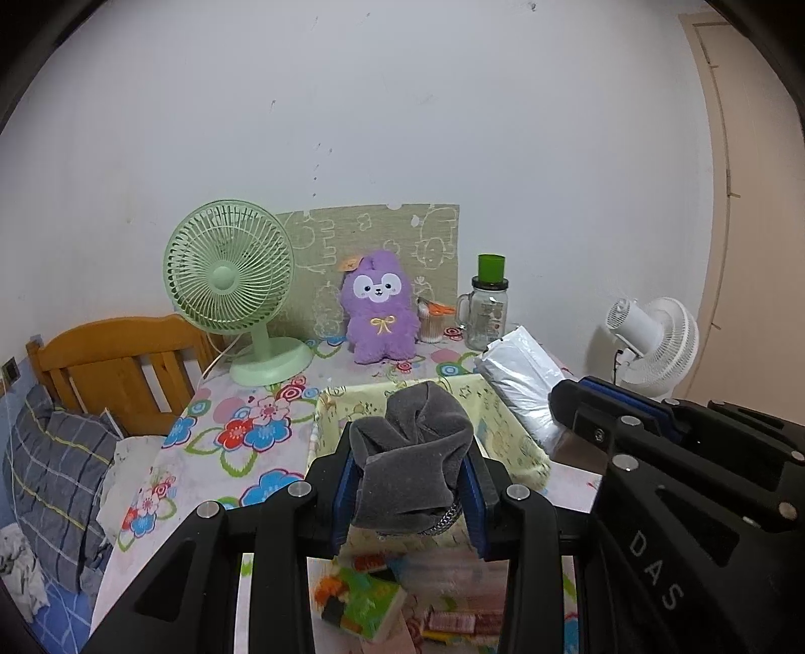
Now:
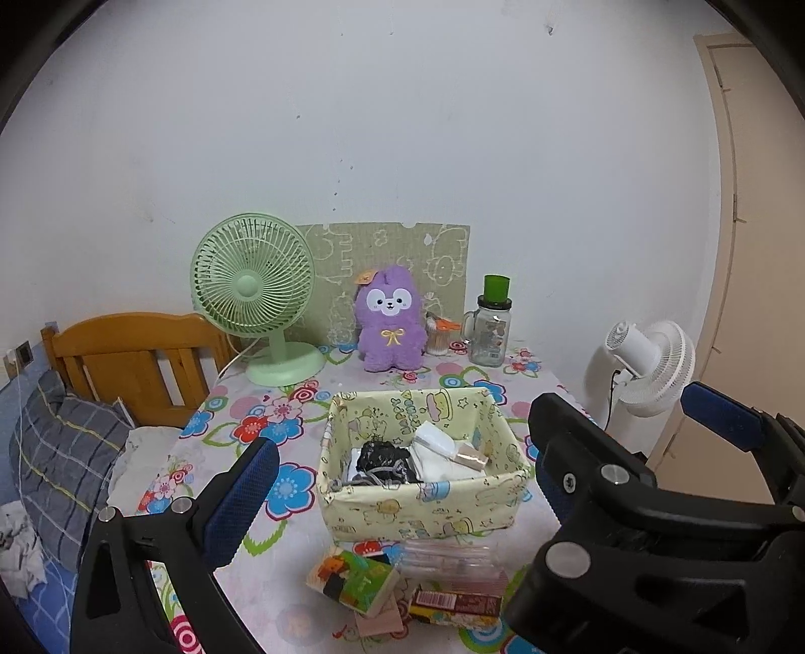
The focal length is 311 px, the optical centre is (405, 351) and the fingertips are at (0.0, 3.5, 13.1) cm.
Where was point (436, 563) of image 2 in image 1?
[448, 576]
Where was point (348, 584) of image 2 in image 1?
[349, 608]
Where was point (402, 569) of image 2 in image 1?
[409, 585]
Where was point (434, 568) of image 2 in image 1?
[447, 582]
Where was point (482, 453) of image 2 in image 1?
[490, 446]
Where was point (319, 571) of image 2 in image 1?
[315, 593]
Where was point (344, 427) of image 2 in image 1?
[334, 427]
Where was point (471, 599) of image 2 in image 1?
[492, 619]
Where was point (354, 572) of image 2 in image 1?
[355, 594]
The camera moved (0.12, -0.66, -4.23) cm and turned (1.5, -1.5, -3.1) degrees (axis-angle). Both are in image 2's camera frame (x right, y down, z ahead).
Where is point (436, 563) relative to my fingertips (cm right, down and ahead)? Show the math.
Match in image 1: (448, 576)
Lens distortion: too large to triangulate
Depth by eye ~ 24.3 cm
Right of the camera ~ 3.0 cm
Down from the camera ~ 20.1 cm
From the fingertips = (right, down, depth) - fingertips = (3.0, 20.1, 24.3) - (0.0, 3.5, 13.1) = (3.0, 16.6, 11.2) cm
Between the fingers? no
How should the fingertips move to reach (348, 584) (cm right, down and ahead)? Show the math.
Match in image 1: (349, 608)
Lens distortion: too large to triangulate
Depth by eye ~ 20.9 cm
Right of the camera ~ -4.9 cm
Down from the camera ~ 20.1 cm
From the fingertips = (right, down, depth) - fingertips = (-4.9, 20.1, 20.9) - (0.0, 3.5, 13.1) = (-4.9, 16.6, 7.8) cm
Between the fingers? no
